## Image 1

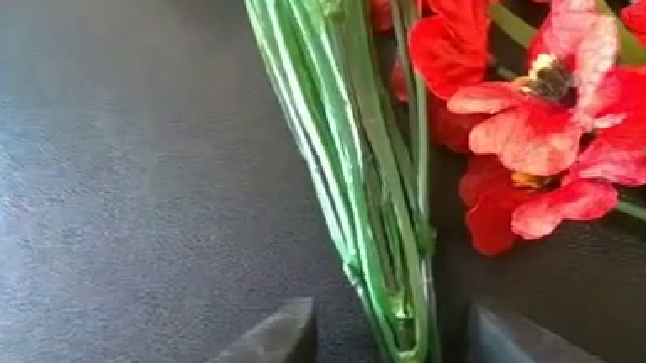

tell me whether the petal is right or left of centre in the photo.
right
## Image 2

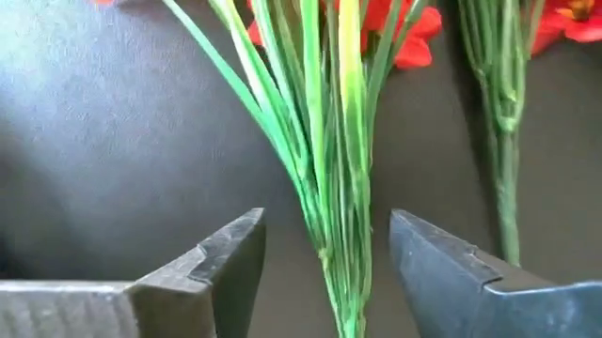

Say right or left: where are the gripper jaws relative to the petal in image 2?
left
